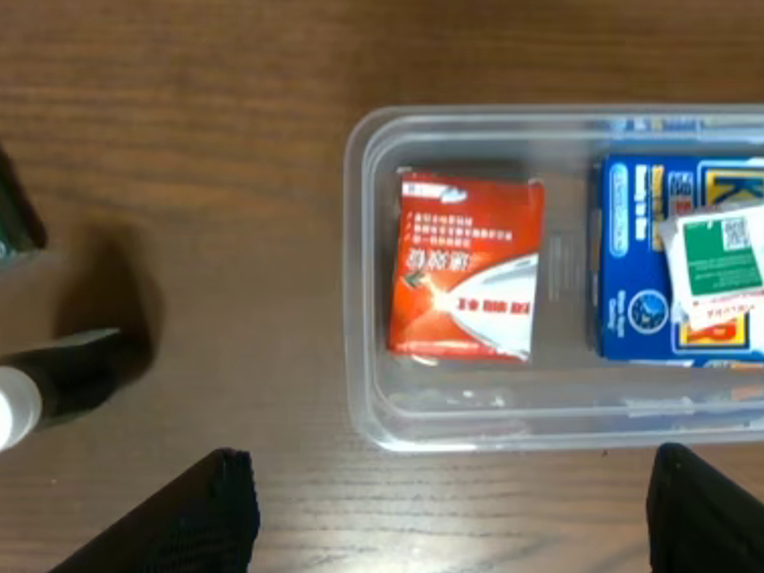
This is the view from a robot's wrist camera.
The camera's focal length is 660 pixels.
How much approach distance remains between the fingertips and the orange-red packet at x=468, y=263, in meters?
0.205 m

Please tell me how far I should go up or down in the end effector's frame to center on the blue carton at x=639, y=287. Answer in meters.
Down by 0.089 m

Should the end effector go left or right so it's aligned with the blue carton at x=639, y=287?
Right

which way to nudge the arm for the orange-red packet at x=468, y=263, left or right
Right

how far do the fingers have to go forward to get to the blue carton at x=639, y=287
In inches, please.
8.4 in

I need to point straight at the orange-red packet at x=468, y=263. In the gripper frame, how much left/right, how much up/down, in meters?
Right by 0.016 m, then down by 0.071 m

